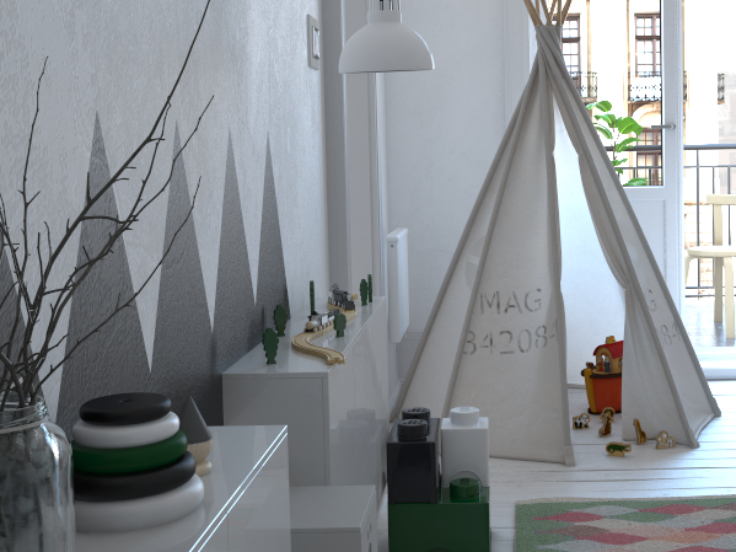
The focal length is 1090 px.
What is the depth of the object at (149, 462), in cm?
114.5
